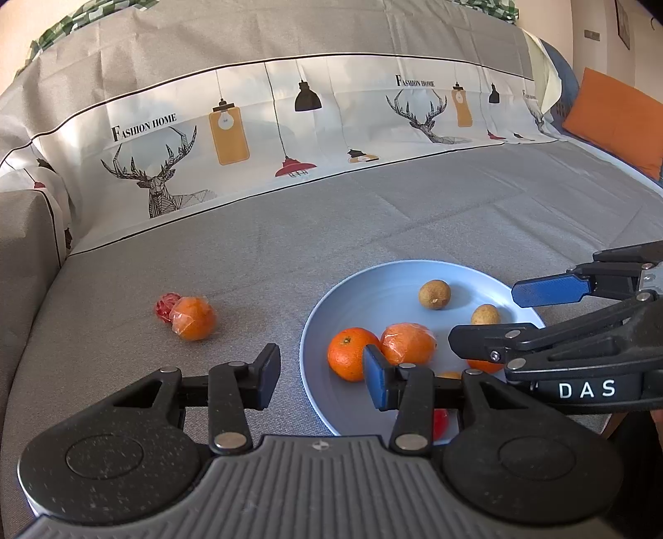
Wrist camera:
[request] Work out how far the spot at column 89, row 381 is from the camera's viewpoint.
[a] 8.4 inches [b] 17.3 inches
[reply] [a] 8.4 inches
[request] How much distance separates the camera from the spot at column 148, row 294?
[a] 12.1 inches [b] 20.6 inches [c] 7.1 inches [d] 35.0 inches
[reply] [a] 12.1 inches
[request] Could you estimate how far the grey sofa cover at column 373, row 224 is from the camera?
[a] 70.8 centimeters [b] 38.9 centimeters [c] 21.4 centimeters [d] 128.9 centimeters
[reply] [b] 38.9 centimeters
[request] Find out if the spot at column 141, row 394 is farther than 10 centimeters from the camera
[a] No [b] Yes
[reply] [a] No
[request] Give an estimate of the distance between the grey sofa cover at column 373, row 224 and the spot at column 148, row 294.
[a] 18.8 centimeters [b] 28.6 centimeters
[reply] [b] 28.6 centimeters
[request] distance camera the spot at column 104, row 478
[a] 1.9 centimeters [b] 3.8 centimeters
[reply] [b] 3.8 centimeters
